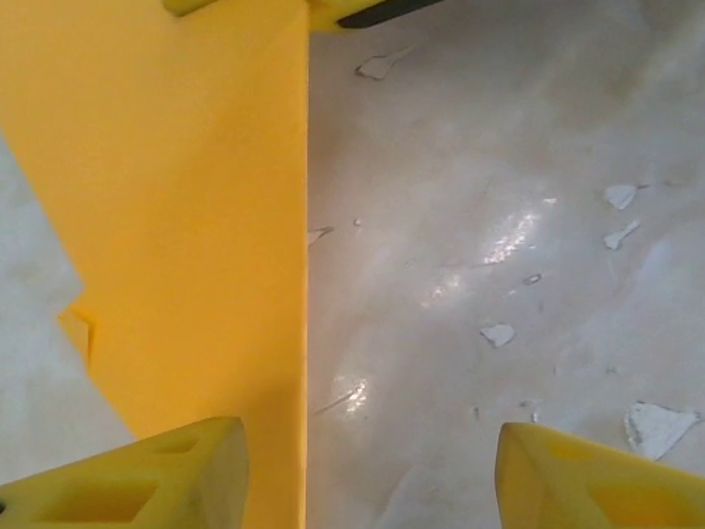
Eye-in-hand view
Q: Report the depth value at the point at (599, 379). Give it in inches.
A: The distance between the camera and the point at (599, 379) comes out to 5.4 in.
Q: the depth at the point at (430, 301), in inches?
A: Looking through the camera, the point at (430, 301) is about 5.6 in away.
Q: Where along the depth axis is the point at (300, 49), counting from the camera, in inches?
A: In this image, the depth of the point at (300, 49) is roughly 3.8 in.
